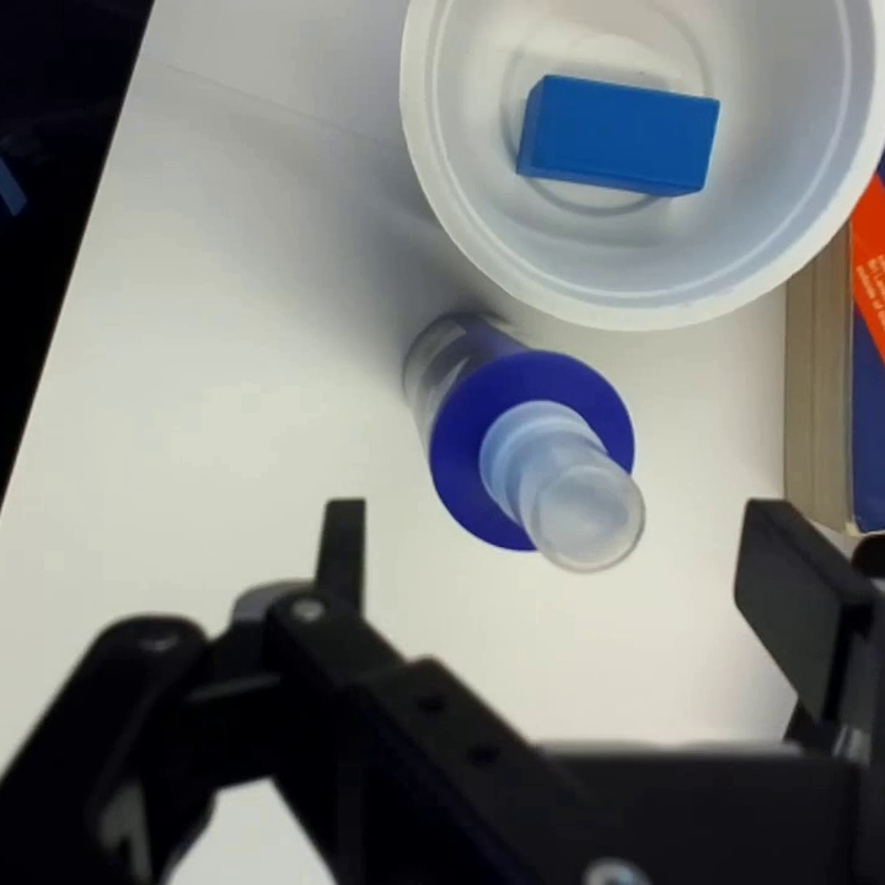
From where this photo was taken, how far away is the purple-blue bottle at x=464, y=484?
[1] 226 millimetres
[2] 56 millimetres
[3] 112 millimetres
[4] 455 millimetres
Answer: 1
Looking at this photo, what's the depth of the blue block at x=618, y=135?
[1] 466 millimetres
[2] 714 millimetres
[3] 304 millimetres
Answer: 3
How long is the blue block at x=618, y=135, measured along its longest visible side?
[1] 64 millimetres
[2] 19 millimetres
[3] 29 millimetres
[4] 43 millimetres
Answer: 1
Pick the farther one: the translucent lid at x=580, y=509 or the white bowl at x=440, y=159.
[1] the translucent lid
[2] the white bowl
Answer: 2
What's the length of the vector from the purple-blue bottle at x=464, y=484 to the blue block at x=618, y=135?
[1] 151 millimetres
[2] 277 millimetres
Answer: 1
